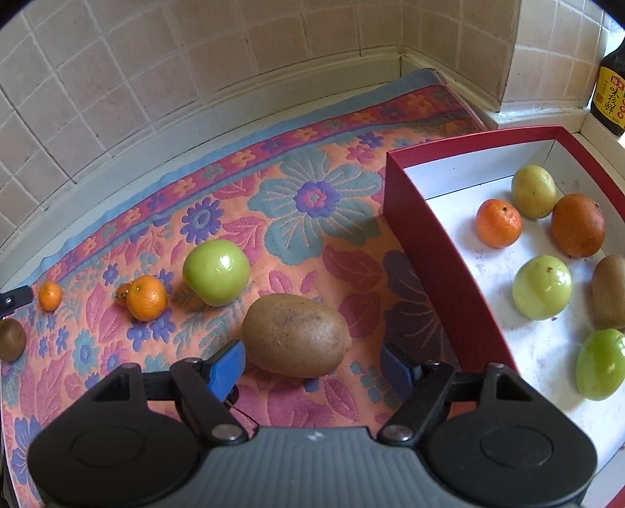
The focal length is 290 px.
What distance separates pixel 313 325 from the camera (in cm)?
16.1

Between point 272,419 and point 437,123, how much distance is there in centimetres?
35.1

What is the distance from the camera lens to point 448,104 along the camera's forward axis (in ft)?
0.864

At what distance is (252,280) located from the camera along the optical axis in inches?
9.16

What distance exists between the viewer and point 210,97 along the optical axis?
12.05 inches

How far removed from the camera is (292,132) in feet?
1.042

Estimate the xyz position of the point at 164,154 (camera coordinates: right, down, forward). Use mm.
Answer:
(-202, -165, 332)

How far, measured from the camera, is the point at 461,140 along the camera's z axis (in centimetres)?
18.8

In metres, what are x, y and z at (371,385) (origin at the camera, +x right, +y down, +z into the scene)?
(0.039, 0.073, 0.183)

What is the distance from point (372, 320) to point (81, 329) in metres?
0.297

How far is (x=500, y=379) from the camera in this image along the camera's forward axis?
0.074 m

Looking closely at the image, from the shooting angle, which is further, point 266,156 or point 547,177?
point 266,156

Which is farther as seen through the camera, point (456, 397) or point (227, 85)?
point (227, 85)

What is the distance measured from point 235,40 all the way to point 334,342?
34.7cm

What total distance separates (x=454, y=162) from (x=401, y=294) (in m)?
0.120

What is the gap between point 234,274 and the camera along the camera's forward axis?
201 mm

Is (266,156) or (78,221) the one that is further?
(78,221)

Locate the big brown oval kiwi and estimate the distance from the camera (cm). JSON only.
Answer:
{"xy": [295, 335], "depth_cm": 15.9}

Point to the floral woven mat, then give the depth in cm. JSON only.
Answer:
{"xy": [312, 203], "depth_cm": 26.1}
